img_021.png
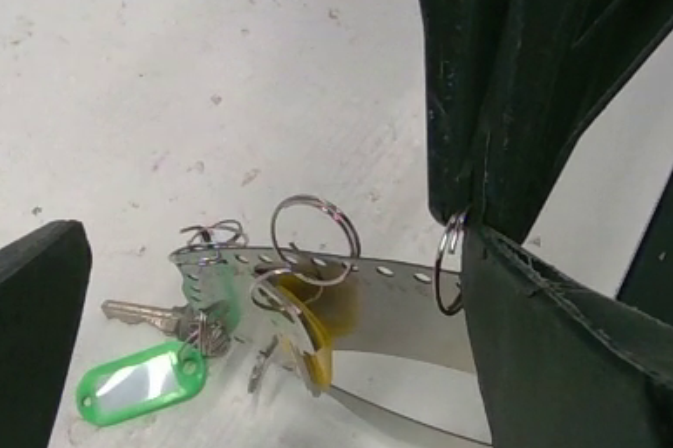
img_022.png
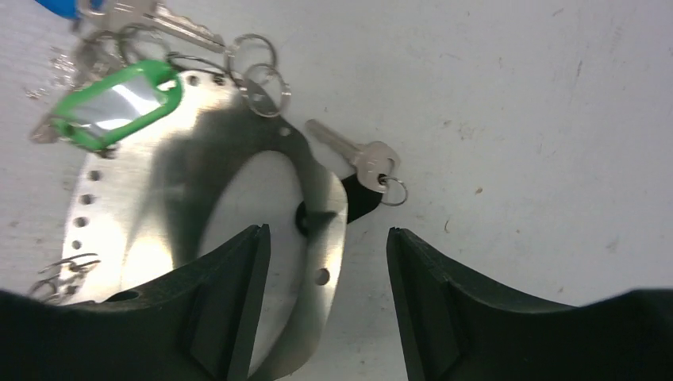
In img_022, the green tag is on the left.
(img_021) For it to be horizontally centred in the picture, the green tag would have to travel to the right.
